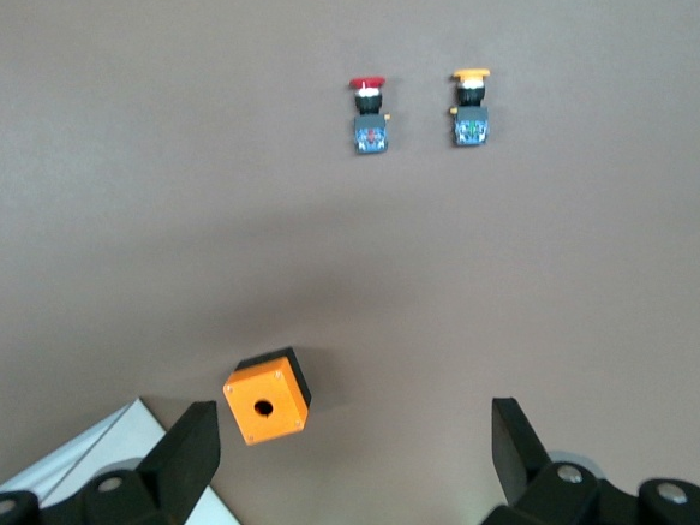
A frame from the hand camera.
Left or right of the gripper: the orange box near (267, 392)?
Left
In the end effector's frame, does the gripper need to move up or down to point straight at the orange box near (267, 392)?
Down
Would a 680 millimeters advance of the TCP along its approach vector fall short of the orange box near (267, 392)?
No
